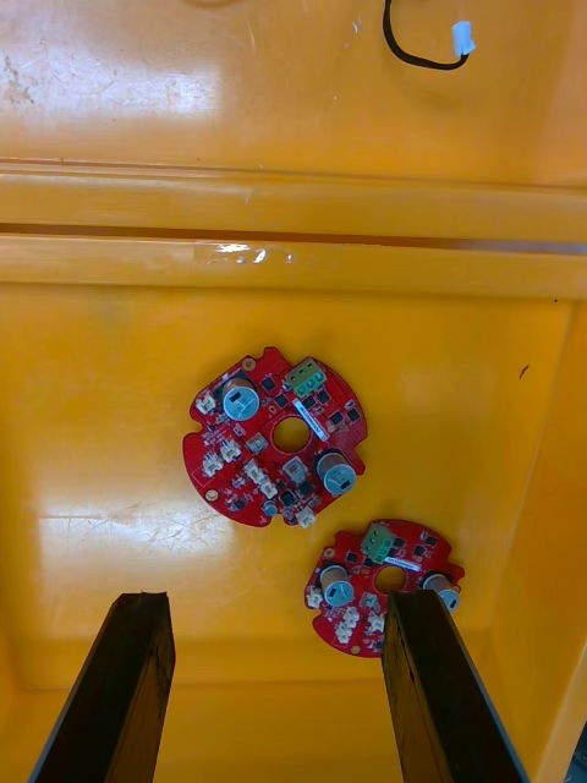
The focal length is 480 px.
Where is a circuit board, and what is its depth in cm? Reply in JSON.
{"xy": [237, 460], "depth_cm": 23.7}
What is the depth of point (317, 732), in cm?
29.9
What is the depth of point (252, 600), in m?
0.286
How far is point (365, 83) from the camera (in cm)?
19.4
